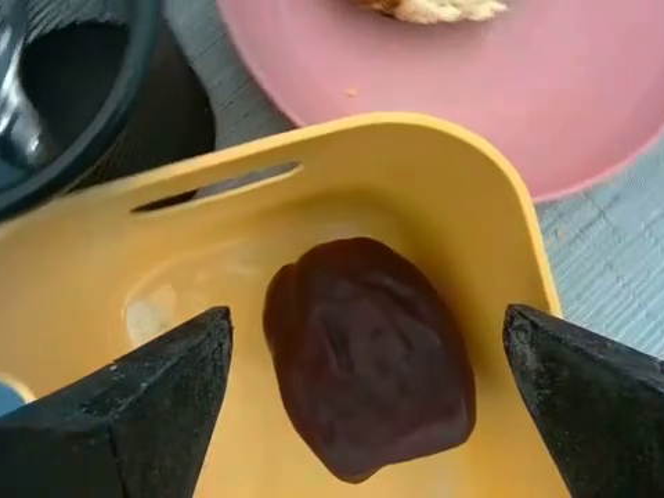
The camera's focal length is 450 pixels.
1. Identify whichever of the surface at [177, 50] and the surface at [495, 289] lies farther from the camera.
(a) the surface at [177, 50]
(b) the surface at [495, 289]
a
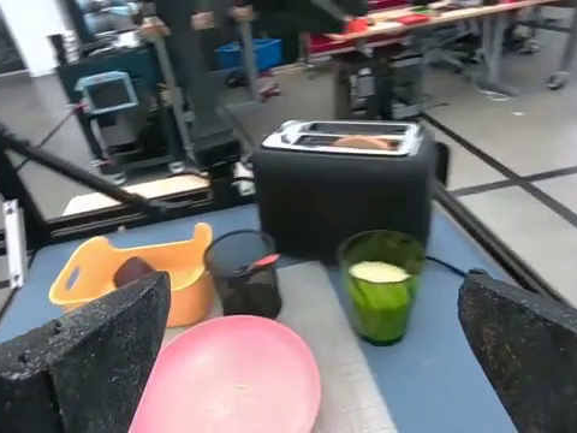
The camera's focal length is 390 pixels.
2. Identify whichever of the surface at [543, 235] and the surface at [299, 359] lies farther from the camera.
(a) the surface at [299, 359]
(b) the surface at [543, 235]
b
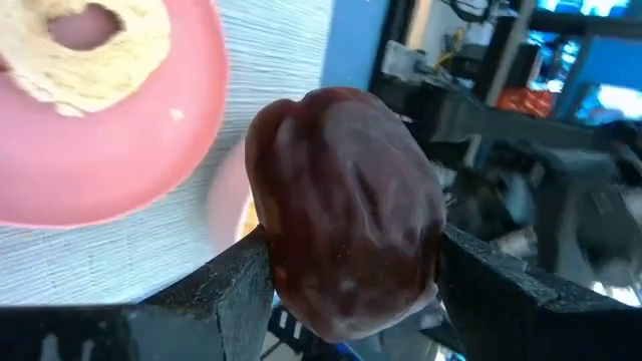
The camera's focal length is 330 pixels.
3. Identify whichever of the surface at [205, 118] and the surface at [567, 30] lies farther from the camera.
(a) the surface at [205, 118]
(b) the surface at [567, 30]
b
